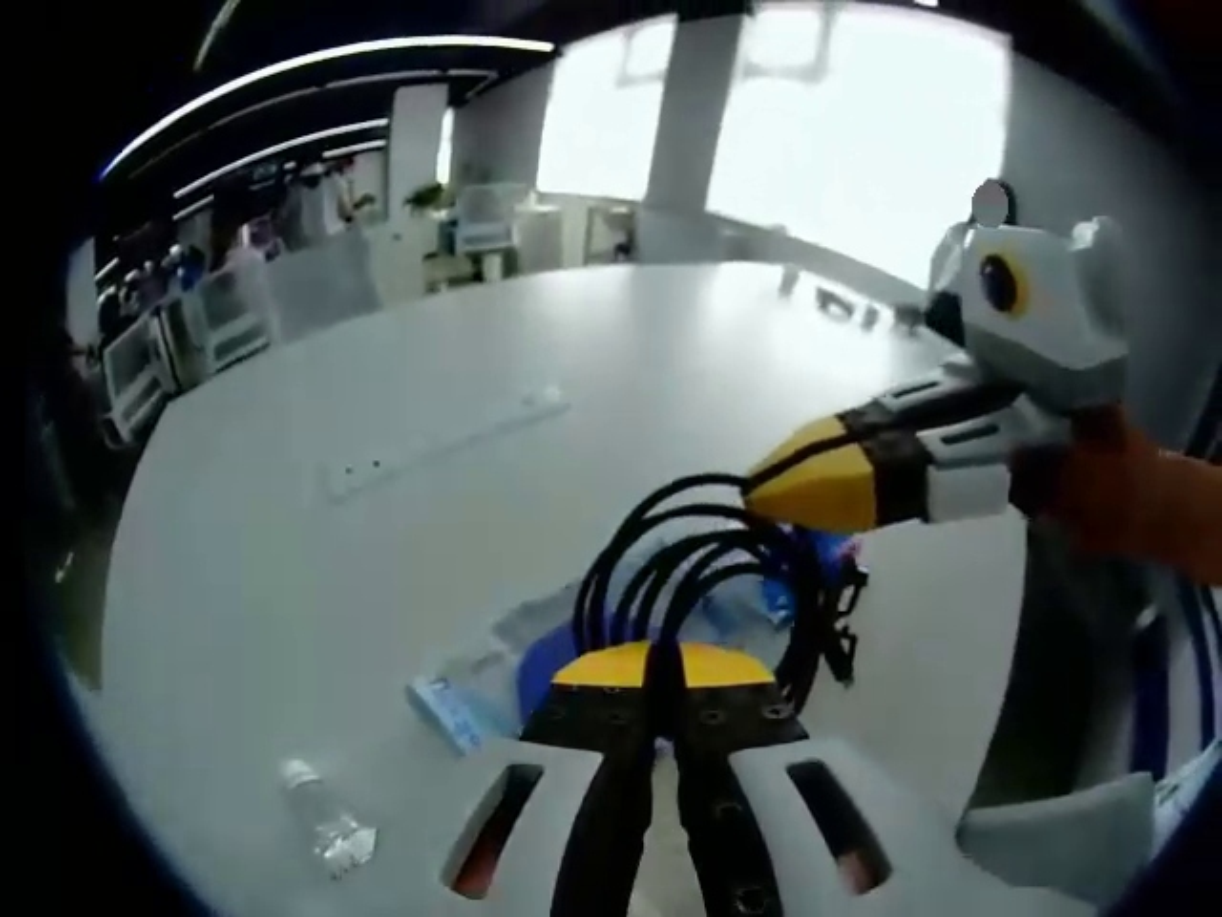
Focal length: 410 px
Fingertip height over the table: 5.7 in
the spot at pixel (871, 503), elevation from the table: 7.3 in
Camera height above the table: 10.3 in
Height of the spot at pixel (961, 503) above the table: 7.8 in
